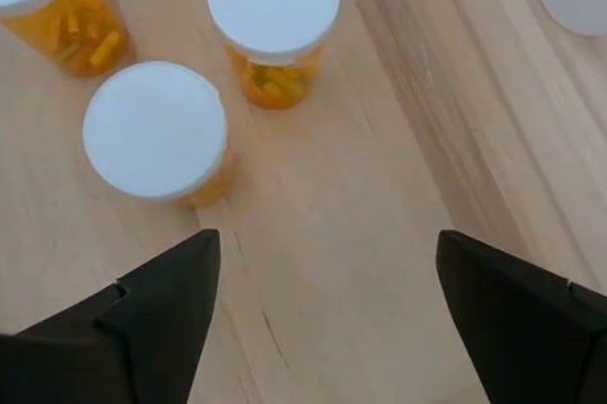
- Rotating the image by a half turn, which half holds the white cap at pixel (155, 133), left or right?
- Right.
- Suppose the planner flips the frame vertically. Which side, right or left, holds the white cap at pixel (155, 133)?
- Left.
